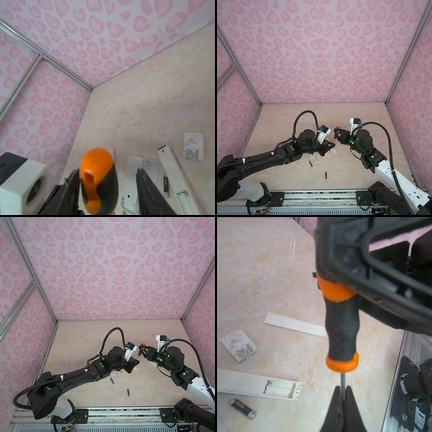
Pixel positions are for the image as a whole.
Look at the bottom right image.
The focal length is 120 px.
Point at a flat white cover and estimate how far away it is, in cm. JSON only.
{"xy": [238, 345], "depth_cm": 22.6}
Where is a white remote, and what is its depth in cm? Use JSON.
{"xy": [230, 380], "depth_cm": 18.8}
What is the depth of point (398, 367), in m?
0.403
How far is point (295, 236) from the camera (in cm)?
50.2
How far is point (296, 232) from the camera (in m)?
0.521
